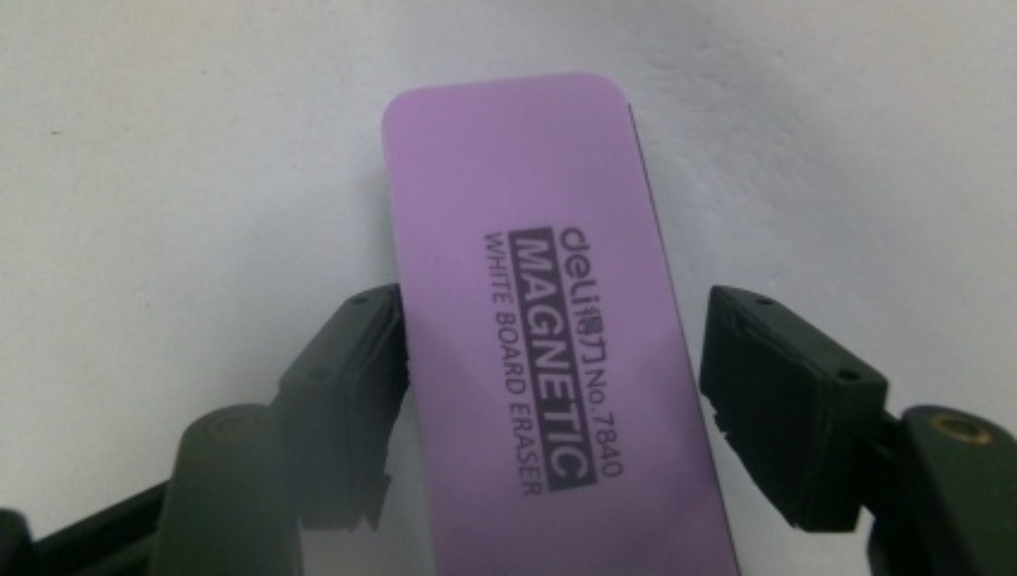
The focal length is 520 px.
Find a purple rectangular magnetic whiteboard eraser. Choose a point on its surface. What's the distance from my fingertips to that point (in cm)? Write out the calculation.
Where the fingertips would meet: at (548, 318), depth ~ 11.2 cm
Purple rectangular magnetic whiteboard eraser: at (574, 490), depth ~ 7.7 cm
Ahead = object depth - fingertip depth = 7.7 - 11.2 = -3.5 cm
Right of the fingertips ~ 0.1 cm
Down from the fingertips ~ 2.4 cm
Distance = sqrt(ahead**2 + right**2 + down**2) = sqrt((-3.5)**2 + 0.1**2 + 2.4**2) = 4.2 cm
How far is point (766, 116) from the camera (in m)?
0.140
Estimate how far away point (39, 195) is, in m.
0.120
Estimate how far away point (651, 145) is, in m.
0.135
